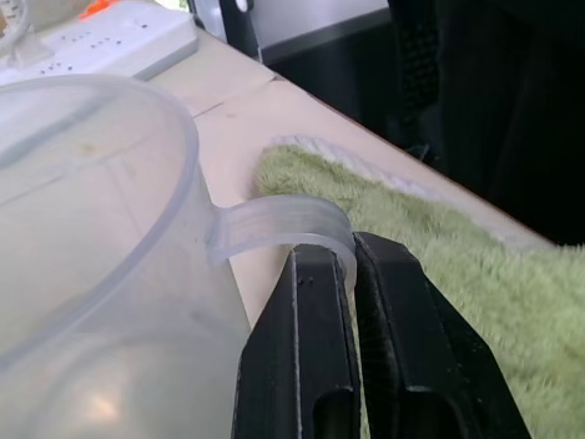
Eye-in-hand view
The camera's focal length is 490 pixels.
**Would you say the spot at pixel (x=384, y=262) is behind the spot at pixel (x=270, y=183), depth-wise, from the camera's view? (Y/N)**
N

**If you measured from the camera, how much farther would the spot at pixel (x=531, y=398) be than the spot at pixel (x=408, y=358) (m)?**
Approx. 0.056 metres

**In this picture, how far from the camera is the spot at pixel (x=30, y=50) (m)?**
Approx. 0.341 metres

